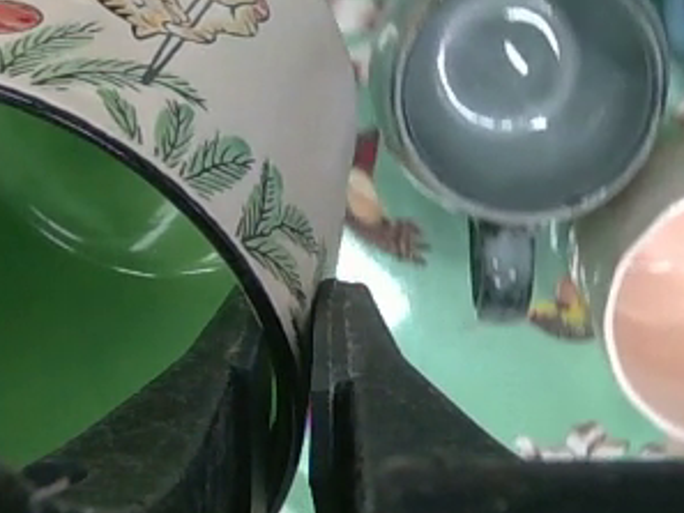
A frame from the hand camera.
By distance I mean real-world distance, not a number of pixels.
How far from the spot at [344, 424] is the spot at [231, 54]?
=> About 7.2 cm, straight-line.
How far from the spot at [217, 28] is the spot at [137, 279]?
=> About 9.2 cm, straight-line.
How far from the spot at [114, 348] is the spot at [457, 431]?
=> About 13.1 cm, straight-line.
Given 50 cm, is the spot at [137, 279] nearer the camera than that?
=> yes
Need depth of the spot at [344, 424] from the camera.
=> It's 8.9 cm away.
